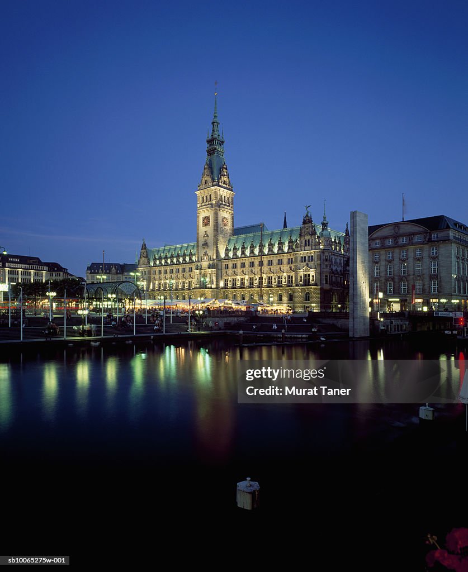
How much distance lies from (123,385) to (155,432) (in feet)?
36.7

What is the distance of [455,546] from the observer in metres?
4.34

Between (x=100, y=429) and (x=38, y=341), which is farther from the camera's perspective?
(x=38, y=341)

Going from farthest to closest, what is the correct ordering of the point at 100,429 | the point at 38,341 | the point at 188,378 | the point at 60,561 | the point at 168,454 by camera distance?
1. the point at 38,341
2. the point at 188,378
3. the point at 100,429
4. the point at 168,454
5. the point at 60,561

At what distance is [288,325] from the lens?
79.4m

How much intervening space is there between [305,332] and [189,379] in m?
48.7

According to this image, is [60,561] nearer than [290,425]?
Yes

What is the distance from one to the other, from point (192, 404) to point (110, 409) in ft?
15.3

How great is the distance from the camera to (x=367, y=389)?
2723 centimetres

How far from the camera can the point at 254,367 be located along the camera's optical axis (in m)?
37.0

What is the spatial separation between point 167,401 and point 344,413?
10.6 m

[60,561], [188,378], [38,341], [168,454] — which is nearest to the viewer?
[60,561]

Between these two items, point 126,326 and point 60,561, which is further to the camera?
point 126,326

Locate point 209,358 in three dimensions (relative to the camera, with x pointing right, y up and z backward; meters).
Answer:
(-2.80, -8.23, -43.31)

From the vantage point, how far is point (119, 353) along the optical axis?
4709cm

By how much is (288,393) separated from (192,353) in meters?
22.8

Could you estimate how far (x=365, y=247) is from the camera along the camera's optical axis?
233ft

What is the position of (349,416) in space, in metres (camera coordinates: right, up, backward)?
(6.26, -7.10, -20.72)

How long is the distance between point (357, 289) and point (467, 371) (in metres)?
55.9

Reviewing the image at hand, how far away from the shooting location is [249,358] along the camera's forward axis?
146ft

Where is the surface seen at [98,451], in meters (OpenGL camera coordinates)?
(-5.44, -6.66, -15.32)

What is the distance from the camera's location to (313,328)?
65.9 m

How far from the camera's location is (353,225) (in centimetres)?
6856
